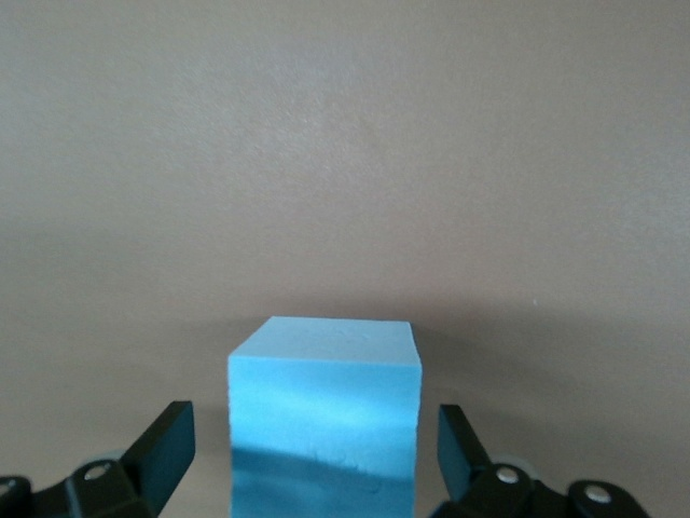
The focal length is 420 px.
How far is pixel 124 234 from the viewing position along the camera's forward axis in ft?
0.623

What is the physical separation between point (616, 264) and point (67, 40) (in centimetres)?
26.1

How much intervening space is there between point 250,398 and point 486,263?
0.367 ft

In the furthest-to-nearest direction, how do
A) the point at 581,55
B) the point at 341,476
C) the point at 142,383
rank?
the point at 142,383 > the point at 581,55 > the point at 341,476

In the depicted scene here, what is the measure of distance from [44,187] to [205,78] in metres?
0.090

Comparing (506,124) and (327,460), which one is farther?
(506,124)

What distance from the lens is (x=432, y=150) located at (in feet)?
0.587

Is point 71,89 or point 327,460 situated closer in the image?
point 327,460

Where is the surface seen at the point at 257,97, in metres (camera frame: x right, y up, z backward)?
(-0.040, 0.071, -0.182)

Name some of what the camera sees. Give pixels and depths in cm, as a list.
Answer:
- light sky-blue matte cube (323,416): 12.8 cm

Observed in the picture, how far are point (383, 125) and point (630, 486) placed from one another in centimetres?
19.1

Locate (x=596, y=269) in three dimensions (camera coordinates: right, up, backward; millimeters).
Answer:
(107, -4, -178)

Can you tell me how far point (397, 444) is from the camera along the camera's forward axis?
4.98 inches

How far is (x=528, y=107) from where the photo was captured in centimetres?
17.5

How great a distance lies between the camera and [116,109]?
0.186 m

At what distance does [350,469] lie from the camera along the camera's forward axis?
5.03 inches

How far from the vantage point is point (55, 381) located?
197 millimetres

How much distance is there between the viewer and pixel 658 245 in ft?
0.576
